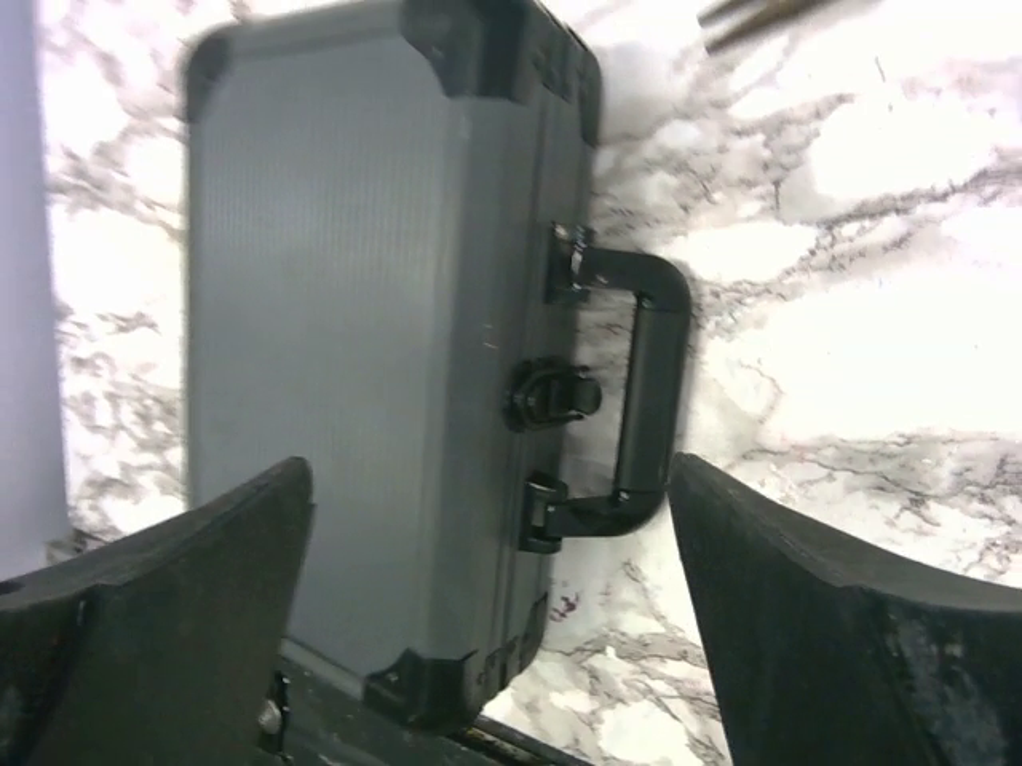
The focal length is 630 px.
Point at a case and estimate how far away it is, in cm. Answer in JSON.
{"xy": [334, 319], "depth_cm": 28.7}
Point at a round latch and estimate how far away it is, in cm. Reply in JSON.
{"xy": [551, 394], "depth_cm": 28.3}
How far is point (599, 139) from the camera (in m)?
0.315
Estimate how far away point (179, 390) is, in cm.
52.9
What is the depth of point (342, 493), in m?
0.296
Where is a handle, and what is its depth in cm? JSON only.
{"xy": [647, 383], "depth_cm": 29.2}
